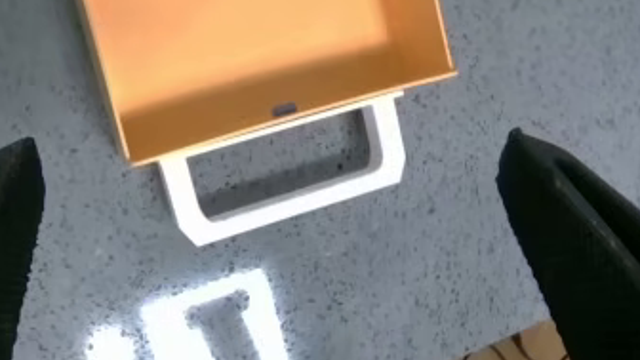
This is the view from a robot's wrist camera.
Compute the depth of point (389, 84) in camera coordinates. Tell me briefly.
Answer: Close to 35.9 centimeters.
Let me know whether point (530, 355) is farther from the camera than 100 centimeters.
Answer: Yes.
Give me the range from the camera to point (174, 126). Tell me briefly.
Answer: Its depth is about 36.6 centimeters.
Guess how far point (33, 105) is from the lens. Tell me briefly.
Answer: Around 33.7 centimeters.
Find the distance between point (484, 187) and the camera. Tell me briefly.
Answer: 45.8 centimeters from the camera.
